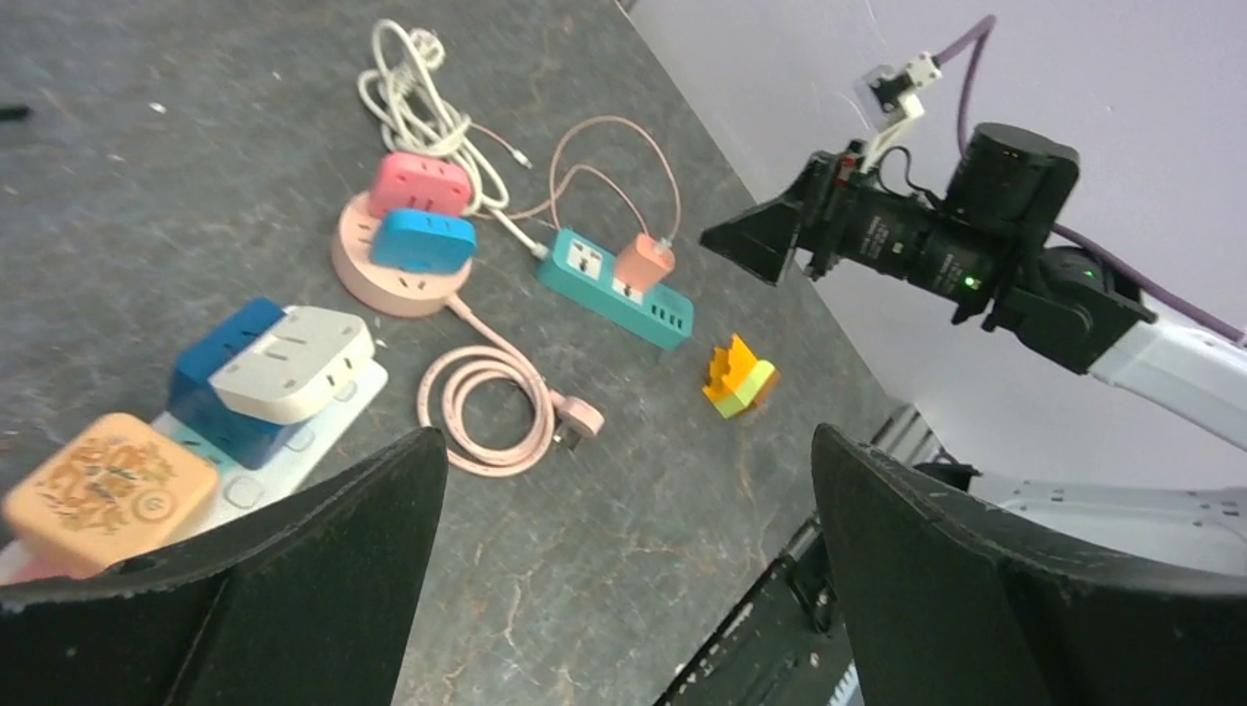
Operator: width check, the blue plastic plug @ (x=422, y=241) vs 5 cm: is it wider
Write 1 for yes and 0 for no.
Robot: 1
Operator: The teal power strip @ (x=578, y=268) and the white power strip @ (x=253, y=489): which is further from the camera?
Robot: The more distant is the teal power strip.
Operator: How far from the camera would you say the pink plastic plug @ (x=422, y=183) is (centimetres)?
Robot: About 45.3 cm.
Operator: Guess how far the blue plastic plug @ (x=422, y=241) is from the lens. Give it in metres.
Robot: 0.437 m or so.
